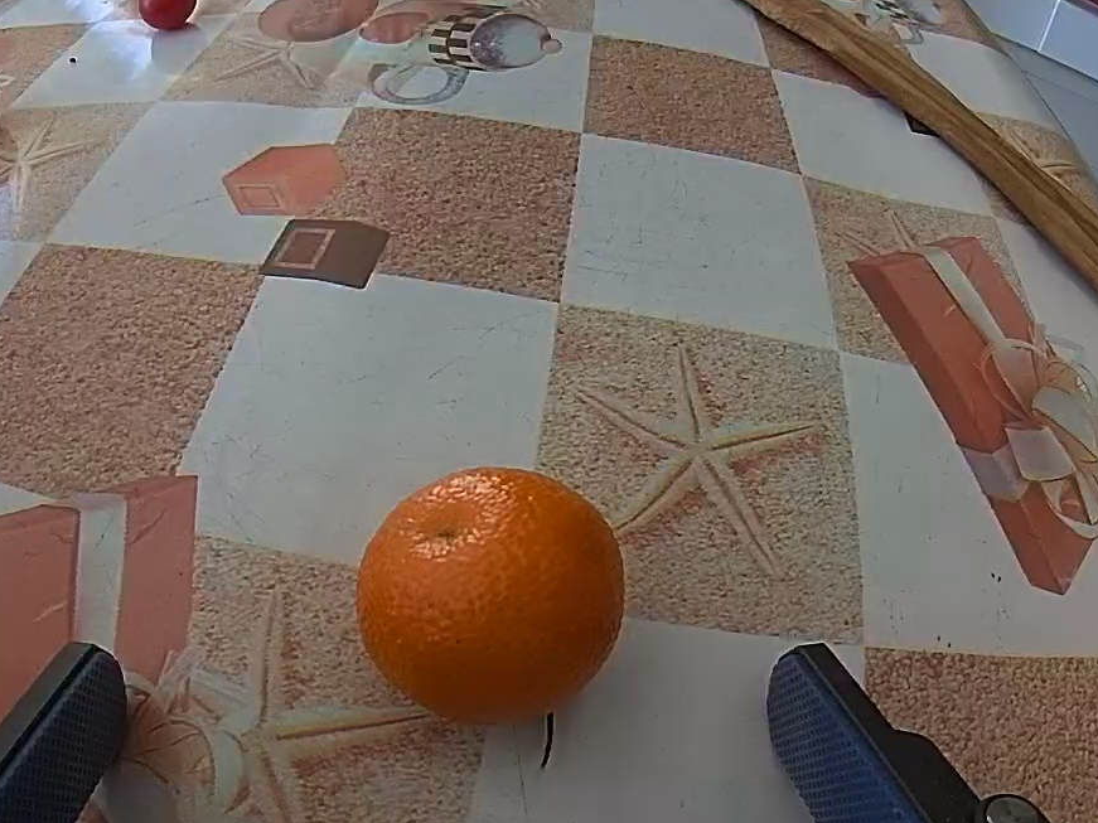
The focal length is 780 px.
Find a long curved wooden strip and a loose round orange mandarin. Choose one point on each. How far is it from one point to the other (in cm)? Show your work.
Long curved wooden strip: pixel (942, 121), depth ≈ 19.4 cm
Loose round orange mandarin: pixel (491, 594), depth ≈ 9.1 cm
Offset across the image ≈ 19.0 cm
Depth offset = 19.4 − 9.1 = 10.3 cm
Straight-line distance = √(offset across the image² + depth offset²) = √(19.0² + 10.3²) = 21.6 cm
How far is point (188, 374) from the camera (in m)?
0.148
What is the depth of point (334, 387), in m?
0.146
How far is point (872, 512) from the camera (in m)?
0.128
